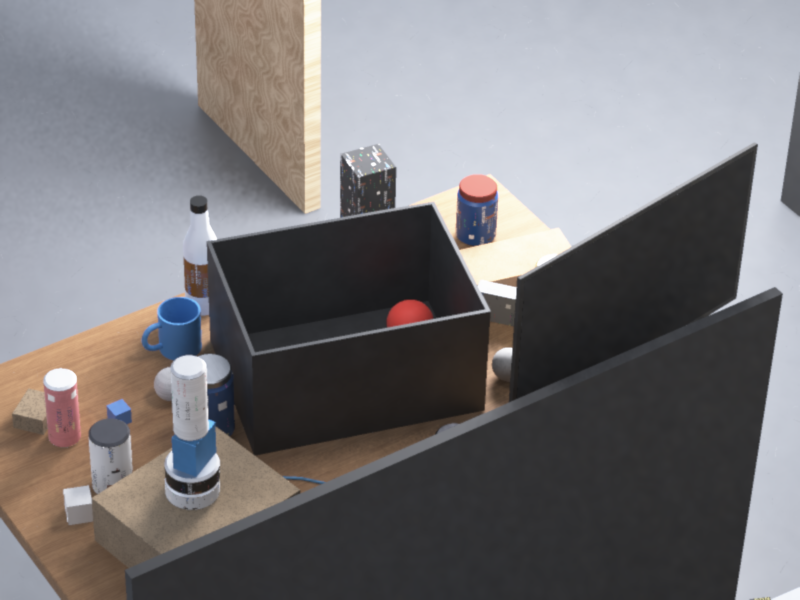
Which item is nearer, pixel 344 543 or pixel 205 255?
pixel 344 543

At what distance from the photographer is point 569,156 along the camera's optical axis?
597.0 cm

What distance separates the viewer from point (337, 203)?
5.816 meters

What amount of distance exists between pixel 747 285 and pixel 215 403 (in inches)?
72.39

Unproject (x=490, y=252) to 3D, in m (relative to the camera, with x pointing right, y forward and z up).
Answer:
(0.161, 4.525, 0.084)

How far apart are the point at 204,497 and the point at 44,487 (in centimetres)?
32.7

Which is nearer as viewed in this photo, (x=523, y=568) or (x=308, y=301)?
(x=523, y=568)

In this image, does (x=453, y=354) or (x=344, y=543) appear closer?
(x=344, y=543)

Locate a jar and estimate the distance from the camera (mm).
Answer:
(477, 210), 4551 mm

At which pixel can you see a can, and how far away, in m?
[109, 453], 4.031 m

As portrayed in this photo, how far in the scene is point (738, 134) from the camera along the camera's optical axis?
6050mm

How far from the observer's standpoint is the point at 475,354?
418.8 centimetres

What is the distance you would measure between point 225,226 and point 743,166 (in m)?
1.853

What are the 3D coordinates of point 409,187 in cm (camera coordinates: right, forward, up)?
(2.2, 586.7, 25.9)

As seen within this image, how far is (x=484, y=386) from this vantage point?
4.242 meters

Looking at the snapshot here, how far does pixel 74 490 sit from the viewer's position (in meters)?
4.056

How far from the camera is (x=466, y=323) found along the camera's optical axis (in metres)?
4.137

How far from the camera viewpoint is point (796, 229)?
18.961 ft

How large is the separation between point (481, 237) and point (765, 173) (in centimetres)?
152.9
